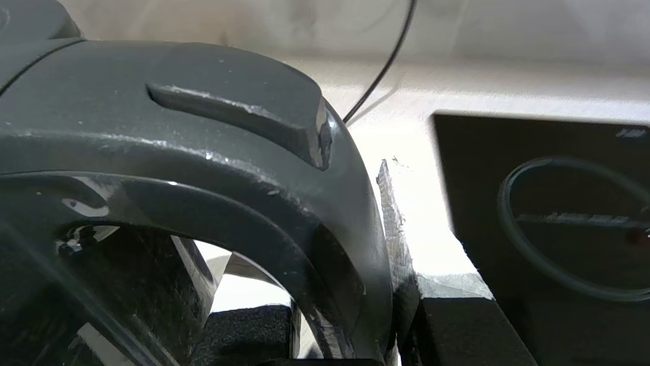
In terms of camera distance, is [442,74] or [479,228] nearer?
[479,228]

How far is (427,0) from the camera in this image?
20.29 inches

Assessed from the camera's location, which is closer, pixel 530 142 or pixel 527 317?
pixel 527 317

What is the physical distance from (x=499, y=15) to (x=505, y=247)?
30.6cm

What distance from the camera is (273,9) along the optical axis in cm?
52.8

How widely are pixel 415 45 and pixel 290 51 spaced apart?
7.06 inches

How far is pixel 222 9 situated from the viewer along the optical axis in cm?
52.9

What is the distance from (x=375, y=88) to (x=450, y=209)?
0.766 ft

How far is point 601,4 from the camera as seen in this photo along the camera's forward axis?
512mm

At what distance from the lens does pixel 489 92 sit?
0.605 metres

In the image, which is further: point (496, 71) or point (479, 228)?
point (496, 71)

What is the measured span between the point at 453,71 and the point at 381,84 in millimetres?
106

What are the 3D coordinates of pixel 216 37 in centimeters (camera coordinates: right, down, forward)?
(-15.8, -21.1, 55.8)

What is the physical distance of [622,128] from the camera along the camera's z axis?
58.7 cm

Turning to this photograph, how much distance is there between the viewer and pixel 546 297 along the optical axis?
402 millimetres

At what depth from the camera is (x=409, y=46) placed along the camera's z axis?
0.564 m

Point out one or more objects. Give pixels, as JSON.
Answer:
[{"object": "kettle", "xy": [162, 156]}]

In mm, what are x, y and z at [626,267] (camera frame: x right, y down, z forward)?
(325, 92, 429)
